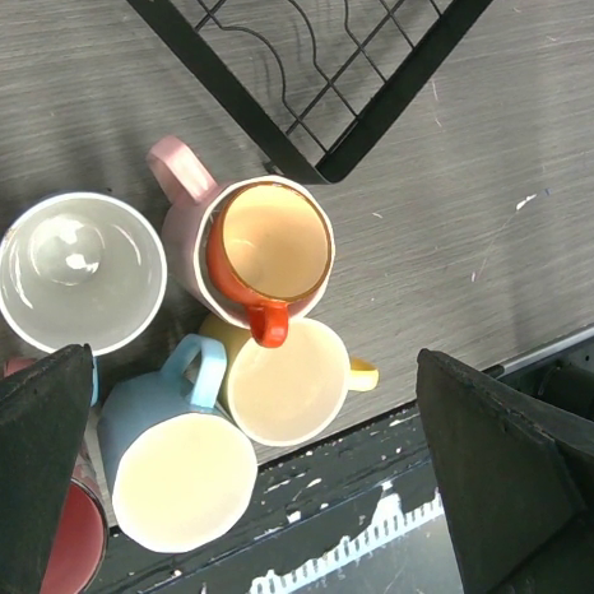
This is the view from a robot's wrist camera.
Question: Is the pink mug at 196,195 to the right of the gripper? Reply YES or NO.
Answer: NO

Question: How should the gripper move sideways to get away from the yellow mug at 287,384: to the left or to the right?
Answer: left

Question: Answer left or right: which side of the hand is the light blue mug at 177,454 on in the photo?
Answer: left

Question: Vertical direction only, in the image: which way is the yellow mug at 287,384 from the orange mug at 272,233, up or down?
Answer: down

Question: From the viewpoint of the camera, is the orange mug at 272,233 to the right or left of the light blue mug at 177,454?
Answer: right

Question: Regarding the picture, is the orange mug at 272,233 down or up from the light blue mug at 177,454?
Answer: up

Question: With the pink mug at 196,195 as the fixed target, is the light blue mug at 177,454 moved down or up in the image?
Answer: up

